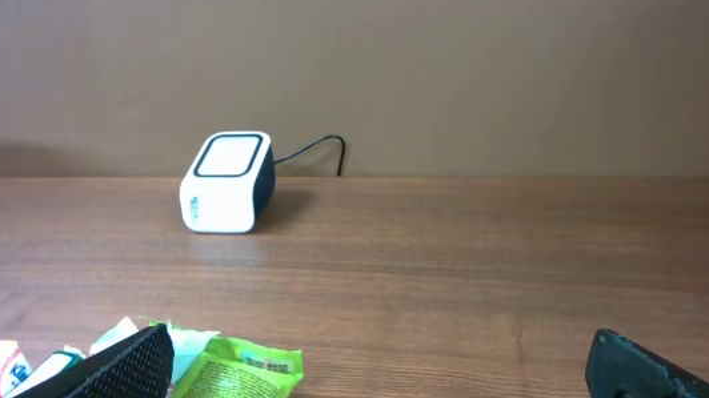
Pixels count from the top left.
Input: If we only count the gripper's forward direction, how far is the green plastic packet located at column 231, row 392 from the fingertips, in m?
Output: The green plastic packet located at column 231, row 392: 0.114m.
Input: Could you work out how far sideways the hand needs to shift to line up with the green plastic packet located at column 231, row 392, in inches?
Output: Close to 3.6in to the left.
